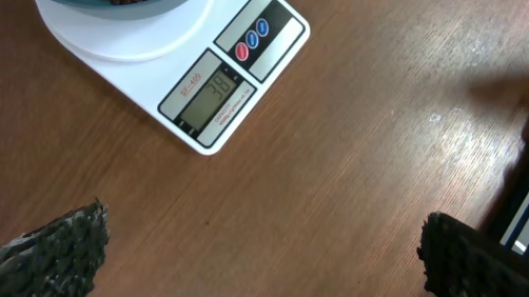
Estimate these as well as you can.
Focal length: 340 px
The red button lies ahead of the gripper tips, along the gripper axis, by 220mm.
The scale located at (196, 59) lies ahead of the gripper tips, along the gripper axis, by 207mm.
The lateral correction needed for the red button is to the left.
